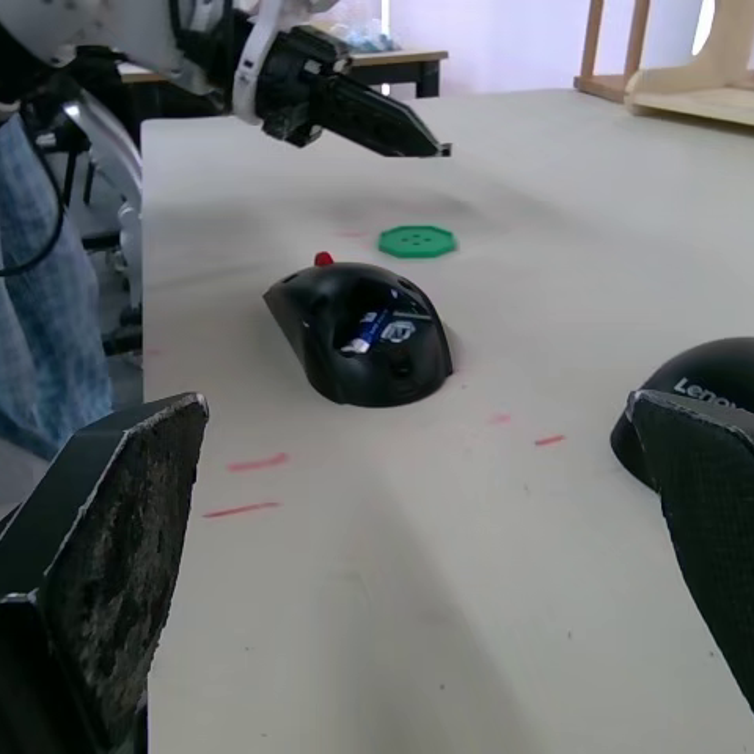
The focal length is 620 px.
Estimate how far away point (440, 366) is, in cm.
25.2
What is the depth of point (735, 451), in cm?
7.4
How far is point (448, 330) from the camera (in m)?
0.294
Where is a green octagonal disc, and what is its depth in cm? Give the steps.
Position in the image: (410, 242)
Endpoints: (379, 242), (456, 242)
Apparent span = 456 − 379 = 77 px
Actual span ≈ 4.7 cm
Depth = focal length × actual span ÷ apparent span = 620 × 4.7 ÷ 77 = 37.8 cm
